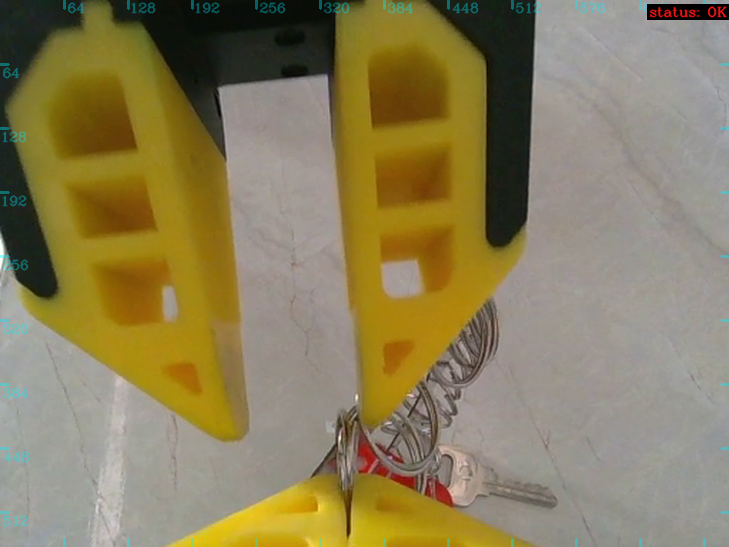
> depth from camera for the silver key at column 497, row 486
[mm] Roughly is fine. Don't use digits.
Two hundred thirty-three millimetres
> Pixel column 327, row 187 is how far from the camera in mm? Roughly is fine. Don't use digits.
Three hundred seventeen millimetres
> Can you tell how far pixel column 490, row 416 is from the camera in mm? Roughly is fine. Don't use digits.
Two hundred forty-nine millimetres
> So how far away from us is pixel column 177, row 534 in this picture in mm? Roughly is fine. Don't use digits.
Two hundred seventeen millimetres
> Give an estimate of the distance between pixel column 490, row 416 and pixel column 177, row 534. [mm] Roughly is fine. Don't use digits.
One hundred forty-one millimetres
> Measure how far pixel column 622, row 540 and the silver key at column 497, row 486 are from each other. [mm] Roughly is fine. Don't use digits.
Fifty-two millimetres
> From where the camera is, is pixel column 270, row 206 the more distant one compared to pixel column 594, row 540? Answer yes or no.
Yes
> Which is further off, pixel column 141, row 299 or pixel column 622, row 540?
Pixel column 622, row 540
